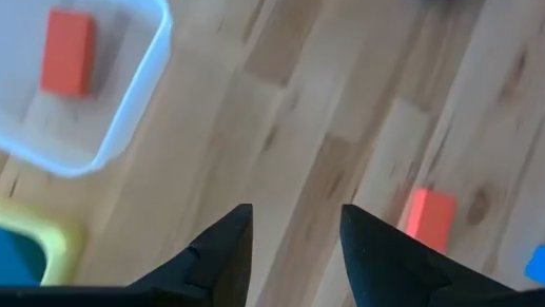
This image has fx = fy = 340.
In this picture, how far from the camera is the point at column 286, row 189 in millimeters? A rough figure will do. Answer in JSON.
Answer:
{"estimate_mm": 279}
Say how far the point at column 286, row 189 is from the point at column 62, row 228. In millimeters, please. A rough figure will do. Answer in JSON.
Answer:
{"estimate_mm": 177}
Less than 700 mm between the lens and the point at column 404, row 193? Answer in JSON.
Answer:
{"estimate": true}
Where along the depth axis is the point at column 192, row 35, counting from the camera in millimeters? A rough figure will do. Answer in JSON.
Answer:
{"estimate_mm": 274}
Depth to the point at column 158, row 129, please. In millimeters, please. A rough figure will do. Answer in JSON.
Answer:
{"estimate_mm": 270}
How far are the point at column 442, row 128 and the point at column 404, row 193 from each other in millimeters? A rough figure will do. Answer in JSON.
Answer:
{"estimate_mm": 65}
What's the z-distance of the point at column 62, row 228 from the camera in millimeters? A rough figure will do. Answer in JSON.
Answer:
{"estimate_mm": 260}
